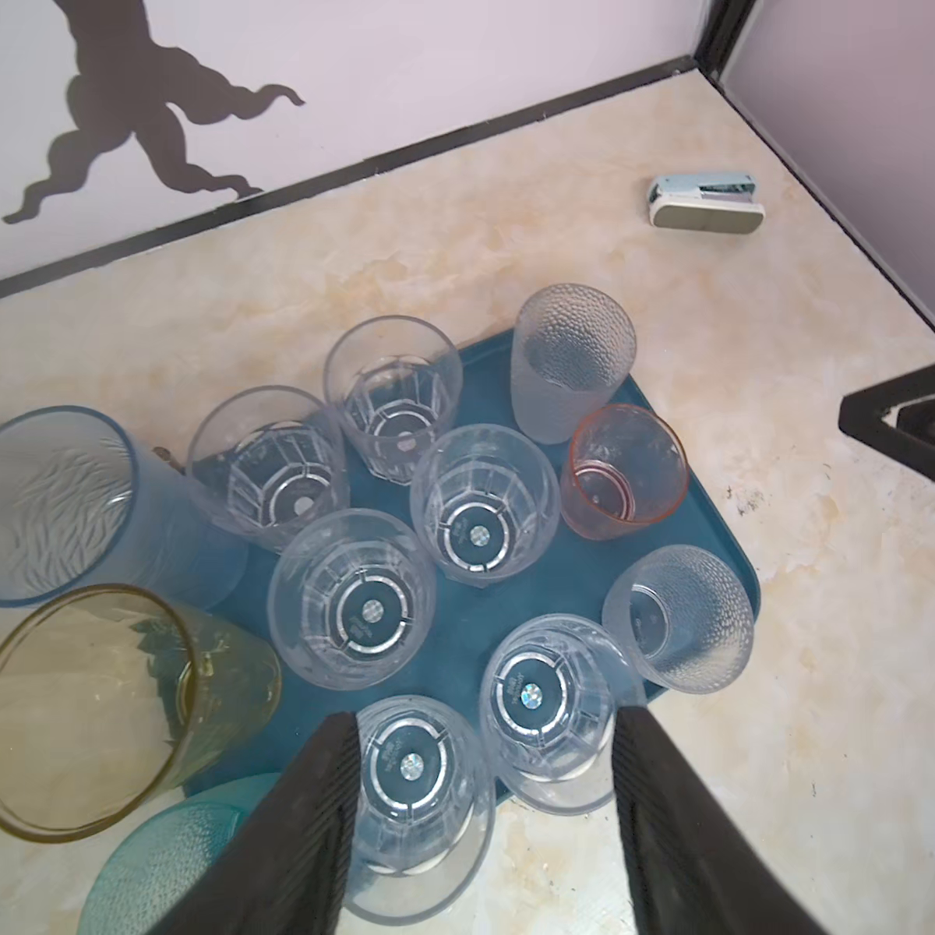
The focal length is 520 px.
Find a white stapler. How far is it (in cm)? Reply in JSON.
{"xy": [707, 203], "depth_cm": 48.0}
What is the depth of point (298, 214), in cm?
46.7
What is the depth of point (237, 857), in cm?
6.4
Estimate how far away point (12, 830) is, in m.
0.182
